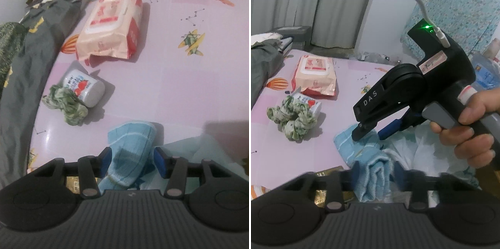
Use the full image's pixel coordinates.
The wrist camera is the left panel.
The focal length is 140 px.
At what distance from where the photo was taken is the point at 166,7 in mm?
243

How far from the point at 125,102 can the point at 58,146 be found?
16.0 cm

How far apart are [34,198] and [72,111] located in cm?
16.8

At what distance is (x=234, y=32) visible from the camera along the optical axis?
0.178m

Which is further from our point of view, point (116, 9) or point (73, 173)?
point (116, 9)

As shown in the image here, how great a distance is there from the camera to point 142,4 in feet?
0.769

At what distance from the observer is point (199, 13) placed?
211mm

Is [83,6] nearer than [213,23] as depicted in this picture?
No

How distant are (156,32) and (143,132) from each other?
0.683ft

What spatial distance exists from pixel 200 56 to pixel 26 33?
0.689 meters

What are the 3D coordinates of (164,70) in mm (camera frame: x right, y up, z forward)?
(66, 89, 220)

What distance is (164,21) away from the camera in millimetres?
237

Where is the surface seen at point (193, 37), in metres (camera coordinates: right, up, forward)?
(0.128, 0.164, 0.209)

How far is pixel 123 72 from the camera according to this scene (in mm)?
246

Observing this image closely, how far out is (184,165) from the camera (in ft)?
0.275

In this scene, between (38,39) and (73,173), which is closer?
(73,173)

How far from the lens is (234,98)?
171 millimetres
